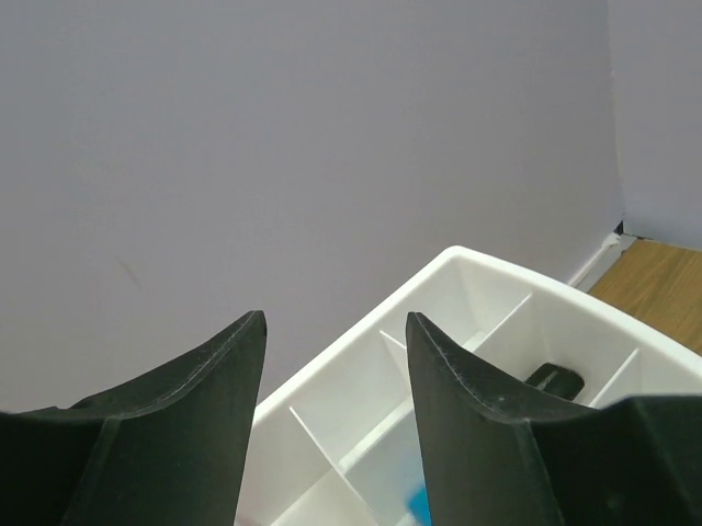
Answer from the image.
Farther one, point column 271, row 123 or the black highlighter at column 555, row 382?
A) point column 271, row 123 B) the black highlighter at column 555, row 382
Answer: A
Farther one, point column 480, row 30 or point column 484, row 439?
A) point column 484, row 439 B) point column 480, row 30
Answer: B
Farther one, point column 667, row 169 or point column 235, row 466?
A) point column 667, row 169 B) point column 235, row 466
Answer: A
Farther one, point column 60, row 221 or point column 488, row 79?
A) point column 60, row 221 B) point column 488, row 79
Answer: B
